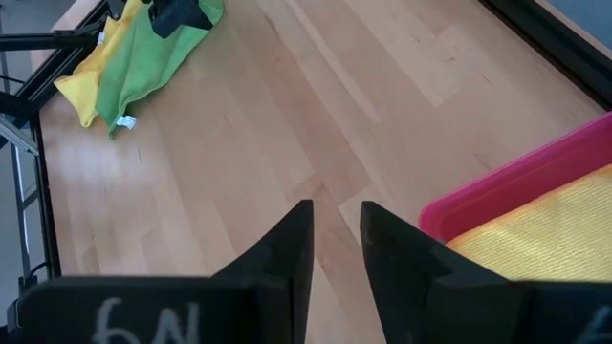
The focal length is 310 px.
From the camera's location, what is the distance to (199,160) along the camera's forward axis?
0.440 meters

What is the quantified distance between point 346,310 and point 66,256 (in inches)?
19.29

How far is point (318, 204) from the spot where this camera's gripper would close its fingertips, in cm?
24.1

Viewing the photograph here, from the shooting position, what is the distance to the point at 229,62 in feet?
1.499

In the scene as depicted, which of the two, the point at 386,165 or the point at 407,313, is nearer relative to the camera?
the point at 407,313

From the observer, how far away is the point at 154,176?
472 mm

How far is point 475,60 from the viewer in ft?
1.019

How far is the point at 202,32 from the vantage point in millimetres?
487

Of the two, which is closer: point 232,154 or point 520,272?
point 520,272

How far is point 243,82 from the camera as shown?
1.432 feet

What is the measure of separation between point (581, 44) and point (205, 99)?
16.95 inches

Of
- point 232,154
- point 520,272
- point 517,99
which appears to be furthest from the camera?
point 232,154

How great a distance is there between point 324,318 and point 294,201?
129 mm

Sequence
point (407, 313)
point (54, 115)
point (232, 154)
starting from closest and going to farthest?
point (407, 313)
point (232, 154)
point (54, 115)

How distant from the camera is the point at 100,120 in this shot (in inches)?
22.13

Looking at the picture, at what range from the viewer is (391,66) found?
34.8cm

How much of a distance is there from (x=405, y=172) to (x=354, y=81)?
4.89 inches

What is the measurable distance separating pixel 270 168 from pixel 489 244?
0.802 feet

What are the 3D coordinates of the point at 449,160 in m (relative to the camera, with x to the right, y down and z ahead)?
(0.141, -0.011, 0.301)

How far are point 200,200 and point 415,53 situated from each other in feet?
1.055

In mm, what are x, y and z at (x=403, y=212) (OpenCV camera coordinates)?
(98, 40, 310)

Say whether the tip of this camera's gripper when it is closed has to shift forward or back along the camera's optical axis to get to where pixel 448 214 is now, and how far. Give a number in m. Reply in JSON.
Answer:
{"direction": "forward", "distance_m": 0.149}

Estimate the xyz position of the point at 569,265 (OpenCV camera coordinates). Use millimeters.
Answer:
(178, 63, 208)

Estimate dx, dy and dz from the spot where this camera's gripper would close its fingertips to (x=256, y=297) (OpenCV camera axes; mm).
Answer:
(-17, -1, -67)

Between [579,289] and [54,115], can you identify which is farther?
[54,115]

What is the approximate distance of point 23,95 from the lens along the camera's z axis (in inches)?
25.59

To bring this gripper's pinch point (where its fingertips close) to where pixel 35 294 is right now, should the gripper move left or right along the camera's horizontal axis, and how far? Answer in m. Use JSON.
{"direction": "left", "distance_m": 0.041}
